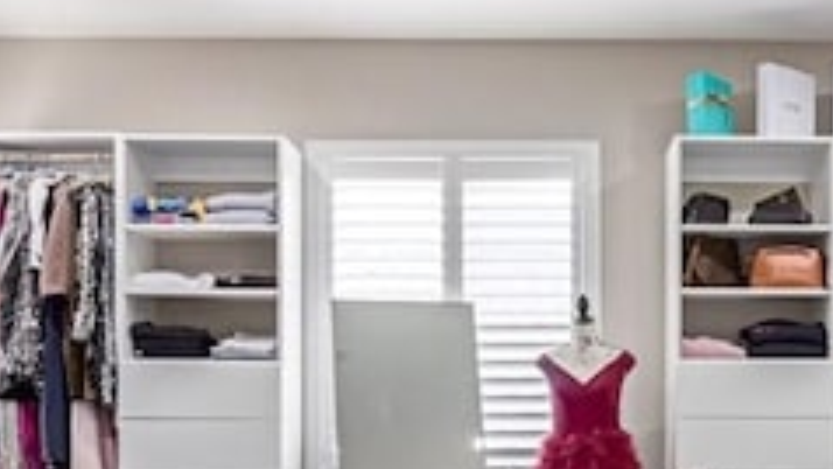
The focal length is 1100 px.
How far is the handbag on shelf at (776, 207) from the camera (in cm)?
457.0
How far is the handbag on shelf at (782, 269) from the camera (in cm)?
453.5
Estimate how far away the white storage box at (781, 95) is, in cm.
454.7
